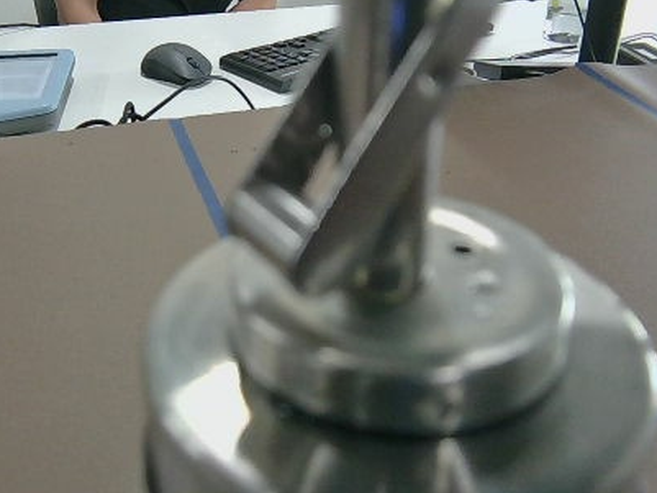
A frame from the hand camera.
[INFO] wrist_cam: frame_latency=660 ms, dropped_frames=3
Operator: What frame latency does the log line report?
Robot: 660 ms
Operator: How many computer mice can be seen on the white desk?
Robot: There is one computer mouse.
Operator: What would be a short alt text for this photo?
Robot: Close-up of a shiny metal container top
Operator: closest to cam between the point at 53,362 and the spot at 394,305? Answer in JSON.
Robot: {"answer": "spot at 394,305"}
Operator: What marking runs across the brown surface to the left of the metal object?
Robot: A straight blue stripe
